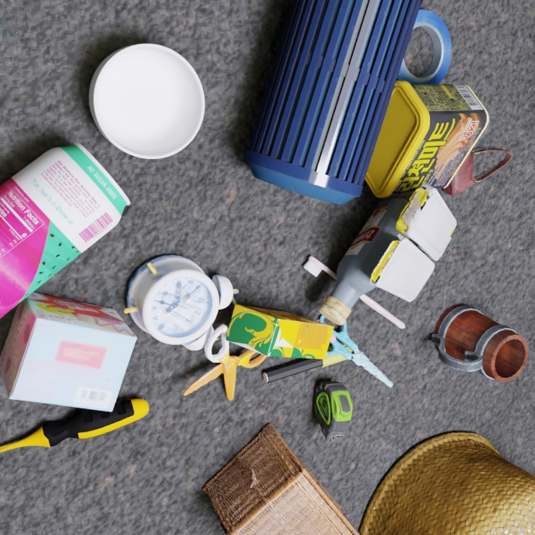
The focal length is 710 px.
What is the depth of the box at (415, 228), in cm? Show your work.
Edge pixels: (439, 192), (391, 294)
Physical span across the line of sight ≈ 13.4 cm
Apparent span = sqrt((439 - 391)^2 + (294 - 192)^2) = 113 px
Distance from the camera = focal length * physical span / apparent span = 710 * 13.4 / 113 = 84.2 cm
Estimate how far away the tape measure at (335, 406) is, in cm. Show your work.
Edge pixels: (330, 380), (330, 440)
Physical span across the line of sight ≈ 7.5 cm
Apparent span = 440 - 380 = 60 px
Distance from the camera = focal length * physical span / apparent span = 710 * 7.5 / 60 = 88.8 cm
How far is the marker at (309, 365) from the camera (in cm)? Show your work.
Edge pixels: (262, 378), (340, 356)
Physical span across the line of sight ≈ 10.0 cm
Apparent span = sqrt((340 - 262)^2 + (378 - 356)^2) = 81 px
Distance from the camera = focal length * physical span / apparent span = 710 * 10.0 / 81 = 87.7 cm
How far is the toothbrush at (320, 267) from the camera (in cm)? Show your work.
Edge pixels: (307, 258), (403, 329)
Physical span across the line of sight ≈ 15.0 cm
Apparent span = sqrt((403 - 307)^2 + (329 - 258)^2) = 119 px
Distance from the camera = focal length * physical span / apparent span = 710 * 15.0 / 119 = 89.5 cm
